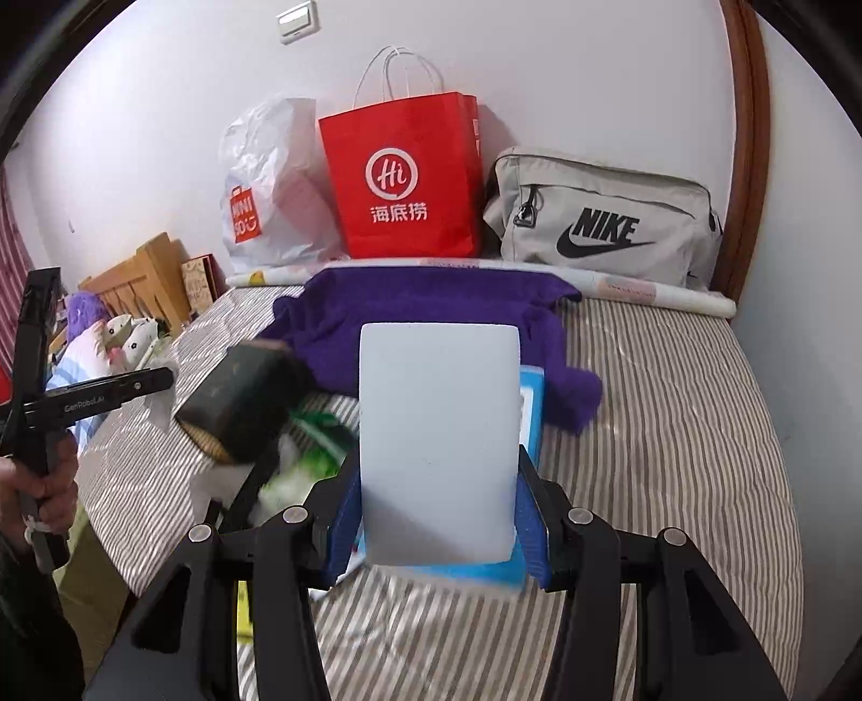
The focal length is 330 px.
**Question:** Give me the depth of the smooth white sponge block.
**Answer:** 0.101 m

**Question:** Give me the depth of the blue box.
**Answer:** 0.219 m

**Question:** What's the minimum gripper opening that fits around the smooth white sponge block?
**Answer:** 0.050 m

